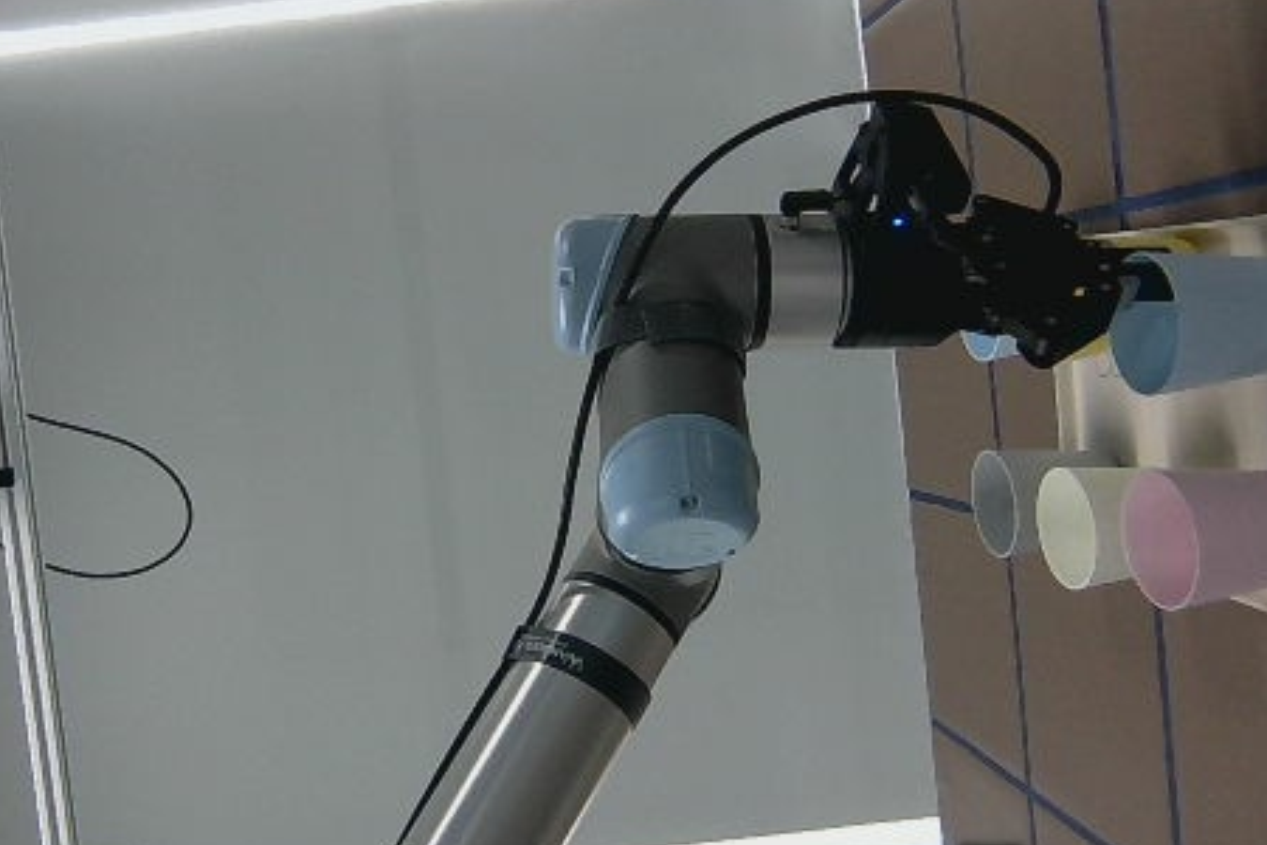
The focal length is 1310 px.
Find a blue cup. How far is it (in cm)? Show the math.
Position in the image: (1209, 319)
Opposite edges: (1217, 257), (1217, 381)
Size in pixels = 381 − 257 = 124 px
Actual size ≈ 6.4 cm
Distance = focal length × actual size ÷ size in pixels = 1310 × 6.4 ÷ 124 = 67.6 cm
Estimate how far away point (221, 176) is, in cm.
182.1
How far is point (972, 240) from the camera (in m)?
0.701
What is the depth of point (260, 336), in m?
1.815
